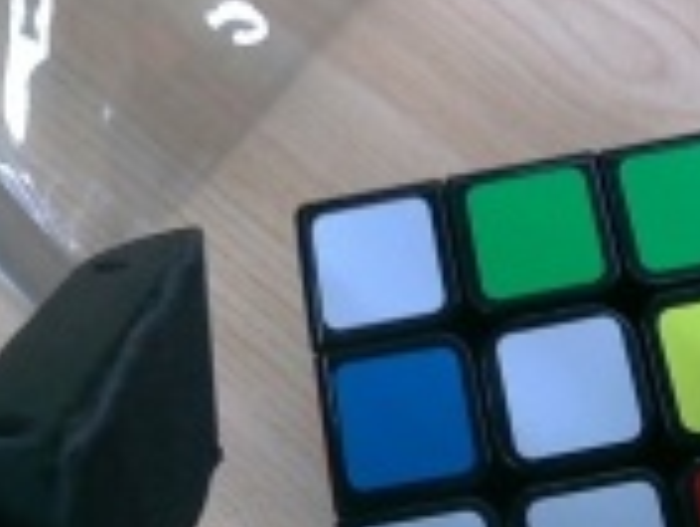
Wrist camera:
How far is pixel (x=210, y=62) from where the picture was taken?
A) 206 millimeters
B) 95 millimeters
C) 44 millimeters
A) 206 millimeters
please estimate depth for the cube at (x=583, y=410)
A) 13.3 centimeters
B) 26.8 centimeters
A) 13.3 centimeters
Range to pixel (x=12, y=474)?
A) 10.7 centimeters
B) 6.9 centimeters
B) 6.9 centimeters
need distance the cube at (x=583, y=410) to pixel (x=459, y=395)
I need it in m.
0.016 meters
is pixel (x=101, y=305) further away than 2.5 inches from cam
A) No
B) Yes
B) Yes
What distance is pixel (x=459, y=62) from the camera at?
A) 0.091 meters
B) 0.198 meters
B) 0.198 meters
